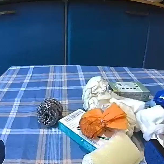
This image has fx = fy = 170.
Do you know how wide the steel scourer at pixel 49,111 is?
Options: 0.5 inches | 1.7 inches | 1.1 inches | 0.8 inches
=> 1.7 inches
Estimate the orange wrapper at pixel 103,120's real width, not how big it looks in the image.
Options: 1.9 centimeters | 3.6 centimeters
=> 3.6 centimeters
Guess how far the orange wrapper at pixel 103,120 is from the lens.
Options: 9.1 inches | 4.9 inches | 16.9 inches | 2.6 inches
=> 9.1 inches
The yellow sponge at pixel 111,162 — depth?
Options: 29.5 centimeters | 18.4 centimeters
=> 18.4 centimeters
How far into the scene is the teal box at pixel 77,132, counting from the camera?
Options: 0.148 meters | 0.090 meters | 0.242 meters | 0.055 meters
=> 0.242 meters
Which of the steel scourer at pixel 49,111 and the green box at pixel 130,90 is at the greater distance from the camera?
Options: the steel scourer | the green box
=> the green box
